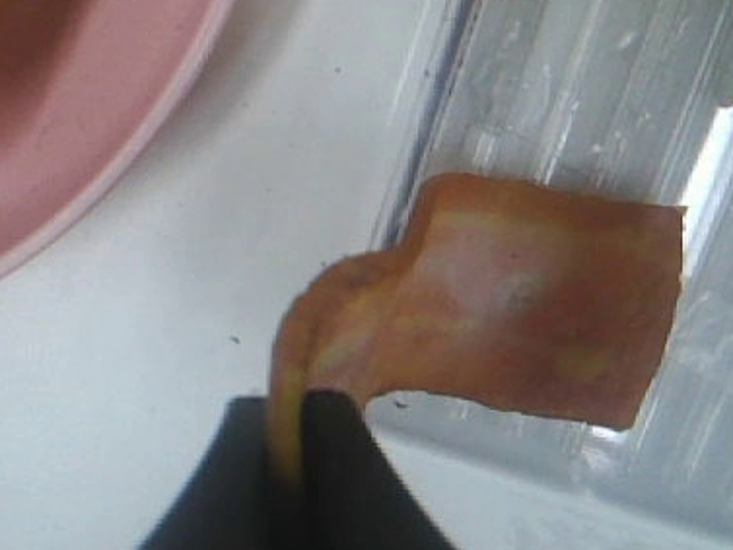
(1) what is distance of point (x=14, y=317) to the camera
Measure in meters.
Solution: Roughly 0.188 meters
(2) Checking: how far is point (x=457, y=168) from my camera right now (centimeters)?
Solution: Roughly 17.9 centimeters
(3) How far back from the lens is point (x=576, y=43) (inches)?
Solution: Roughly 6.8 inches
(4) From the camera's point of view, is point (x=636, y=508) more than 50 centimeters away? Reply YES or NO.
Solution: NO
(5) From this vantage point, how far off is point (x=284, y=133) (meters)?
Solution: Roughly 0.178 meters
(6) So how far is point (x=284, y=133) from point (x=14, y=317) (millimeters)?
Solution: Roughly 65 millimeters
